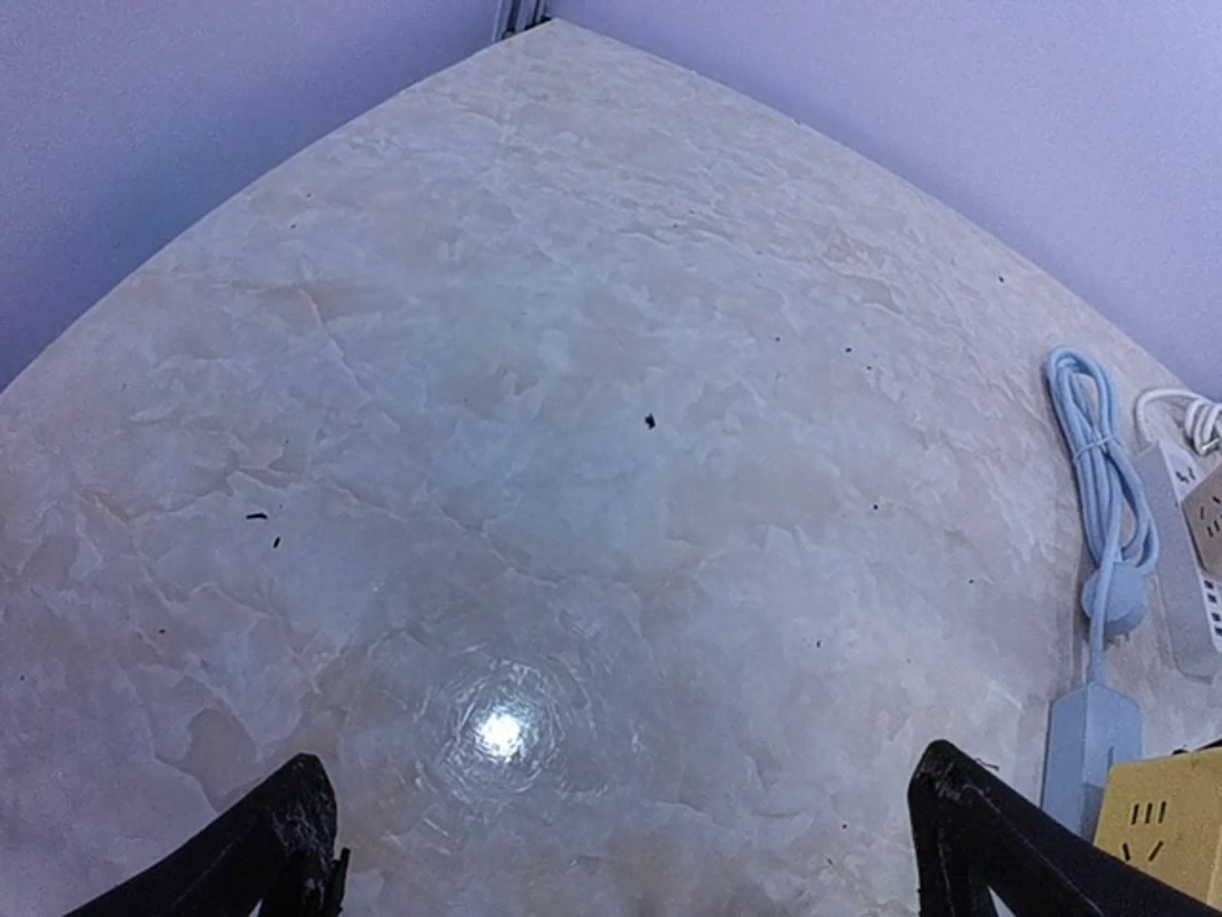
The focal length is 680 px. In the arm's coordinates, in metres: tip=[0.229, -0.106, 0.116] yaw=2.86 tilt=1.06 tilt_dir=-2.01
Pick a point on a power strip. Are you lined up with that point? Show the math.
Power strip: at (1169, 469)
Going straight down, the gripper lands at: (517, 823)
Gap right in the image ≈ 0.398 m
Gap up in the image ≈ 0.166 m
Image right, in the arm's axes = (cos(yaw), sin(yaw)) = (cos(2.86), sin(2.86)) = (-0.961, 0.278)
Image up, in the arm's axes = (-sin(yaw), cos(yaw)) = (-0.278, -0.961)
Move = gap right × image right + gap up × image up = 0.398 × (-0.961, 0.278) + 0.166 × (-0.278, -0.961) = (-0.429, -0.049) m
Goal = tip + move = (0.229, -0.106) + (-0.429, -0.049) = (-0.200, -0.155) m
Distance to move = √((-0.429)² + (-0.049)²) = 0.432 m
Lined up (within 0.02 m)? 0.432 ≥ 0.02, so no
